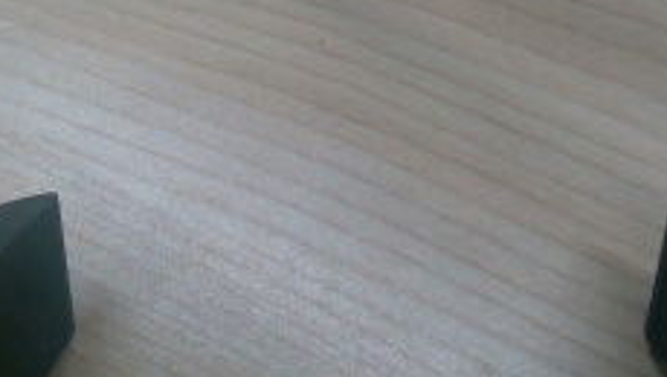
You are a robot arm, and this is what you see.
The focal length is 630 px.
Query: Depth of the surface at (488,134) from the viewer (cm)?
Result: roughly 11.5cm
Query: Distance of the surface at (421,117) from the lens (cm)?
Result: roughly 11.6cm
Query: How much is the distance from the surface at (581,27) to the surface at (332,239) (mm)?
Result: roughly 68mm
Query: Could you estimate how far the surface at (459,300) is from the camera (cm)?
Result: roughly 10.1cm
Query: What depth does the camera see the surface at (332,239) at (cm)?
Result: roughly 10.4cm
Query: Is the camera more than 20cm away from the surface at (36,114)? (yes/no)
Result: no
